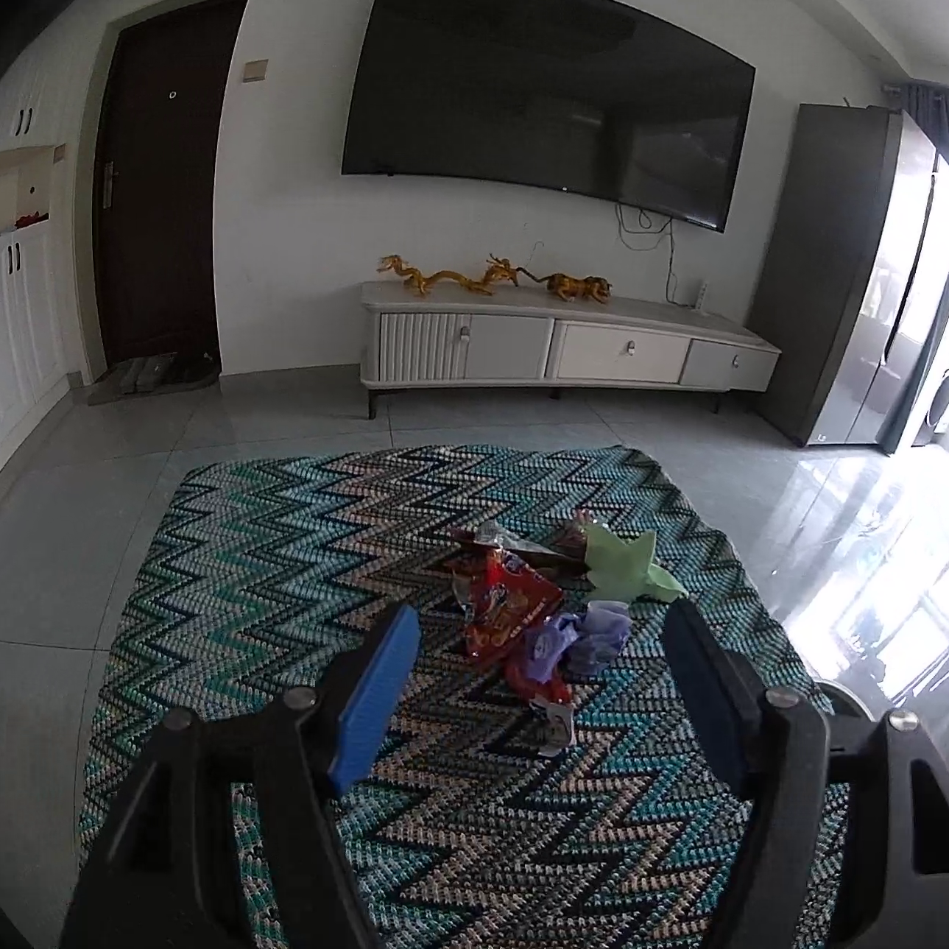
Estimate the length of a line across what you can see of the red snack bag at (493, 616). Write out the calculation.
Actual size ~ 7.8 cm
Edge pixels: (466, 651), (531, 568)
Size in pixels = sqrt((531 - 466)**2 + (651 - 568)**2) = 105 px
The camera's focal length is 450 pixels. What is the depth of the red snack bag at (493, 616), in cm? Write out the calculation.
Depth = focal length * actual size / size in pixels = 450 * 7.8 / 105 = 33.4 cm
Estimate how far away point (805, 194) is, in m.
1.55
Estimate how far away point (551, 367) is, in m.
1.59
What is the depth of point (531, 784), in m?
0.24
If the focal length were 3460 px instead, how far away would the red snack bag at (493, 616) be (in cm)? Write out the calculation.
Depth = focal length * actual size / size in pixels = 3460 * 7.8 / 105 = 257.0 cm
